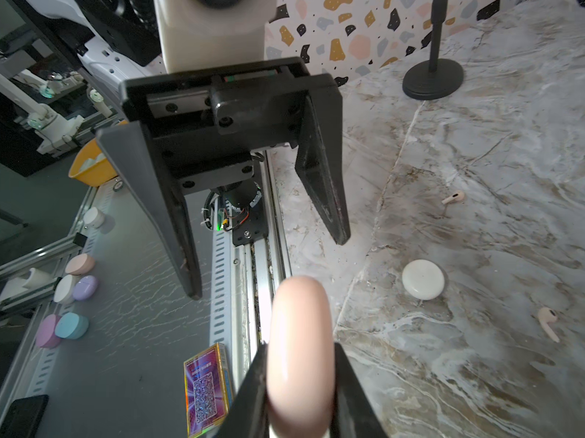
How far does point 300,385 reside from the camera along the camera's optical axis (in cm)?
6.6

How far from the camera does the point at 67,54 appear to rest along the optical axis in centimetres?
35.1

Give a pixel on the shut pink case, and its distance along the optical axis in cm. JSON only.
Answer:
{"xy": [300, 352], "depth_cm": 6.9}

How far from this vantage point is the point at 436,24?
0.432m

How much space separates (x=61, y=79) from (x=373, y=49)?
1.090 m

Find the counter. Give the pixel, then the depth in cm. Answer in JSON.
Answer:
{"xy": [524, 152], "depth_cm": 37.1}

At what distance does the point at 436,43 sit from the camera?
17.96 inches

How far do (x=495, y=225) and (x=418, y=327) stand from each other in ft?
0.571

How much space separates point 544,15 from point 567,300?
593mm

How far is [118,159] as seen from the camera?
0.111 meters

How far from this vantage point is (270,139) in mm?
173

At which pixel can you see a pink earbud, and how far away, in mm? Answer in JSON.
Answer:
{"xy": [544, 315], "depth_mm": 264}

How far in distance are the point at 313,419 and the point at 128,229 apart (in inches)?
26.79

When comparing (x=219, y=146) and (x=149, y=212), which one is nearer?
(x=149, y=212)

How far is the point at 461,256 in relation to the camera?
329 mm

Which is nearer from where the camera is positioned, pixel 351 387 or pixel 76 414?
pixel 351 387

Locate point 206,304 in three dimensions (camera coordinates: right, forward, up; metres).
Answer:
(-0.146, 0.427, -0.136)

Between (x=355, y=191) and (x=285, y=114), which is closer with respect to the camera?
(x=285, y=114)

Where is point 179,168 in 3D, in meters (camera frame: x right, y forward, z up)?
(-0.073, 0.162, 0.031)

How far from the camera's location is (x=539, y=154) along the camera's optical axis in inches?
14.19
